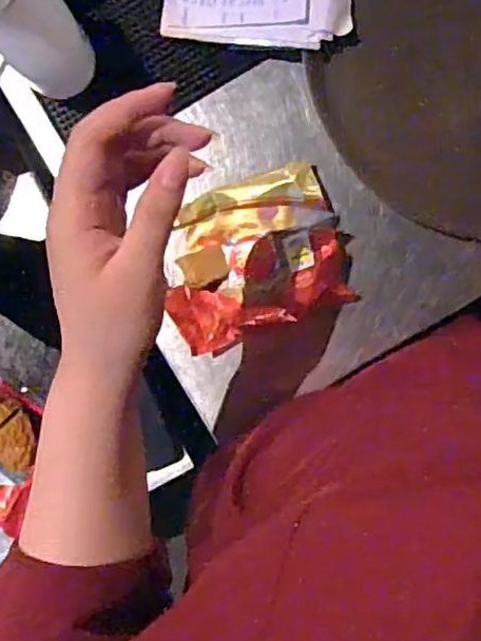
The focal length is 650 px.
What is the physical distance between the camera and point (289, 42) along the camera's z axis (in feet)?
1.749

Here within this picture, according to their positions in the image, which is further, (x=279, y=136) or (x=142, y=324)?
(x=279, y=136)

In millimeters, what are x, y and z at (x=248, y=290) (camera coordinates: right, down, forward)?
(7, -27, 581)

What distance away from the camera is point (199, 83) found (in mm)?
564

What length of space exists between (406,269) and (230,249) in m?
0.161

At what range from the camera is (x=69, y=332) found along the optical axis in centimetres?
32.6

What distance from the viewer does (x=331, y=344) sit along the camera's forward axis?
1.903ft

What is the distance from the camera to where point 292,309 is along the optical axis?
1.888 ft

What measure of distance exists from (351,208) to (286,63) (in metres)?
0.139

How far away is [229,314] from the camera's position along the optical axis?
58.1 cm

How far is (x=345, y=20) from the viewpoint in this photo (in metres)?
0.533

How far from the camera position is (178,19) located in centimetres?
54.4

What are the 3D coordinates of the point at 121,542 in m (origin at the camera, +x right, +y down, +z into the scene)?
(-0.064, 0.119, 0.355)

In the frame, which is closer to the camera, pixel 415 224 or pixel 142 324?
pixel 142 324

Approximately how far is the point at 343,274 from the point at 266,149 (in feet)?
0.438

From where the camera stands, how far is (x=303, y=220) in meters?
0.578

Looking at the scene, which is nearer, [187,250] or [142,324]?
[142,324]

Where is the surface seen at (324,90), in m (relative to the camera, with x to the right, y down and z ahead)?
(0.073, -0.201, 0.556)

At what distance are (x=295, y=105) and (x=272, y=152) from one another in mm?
45

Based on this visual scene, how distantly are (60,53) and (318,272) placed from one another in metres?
0.281

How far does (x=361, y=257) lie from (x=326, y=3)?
216 millimetres
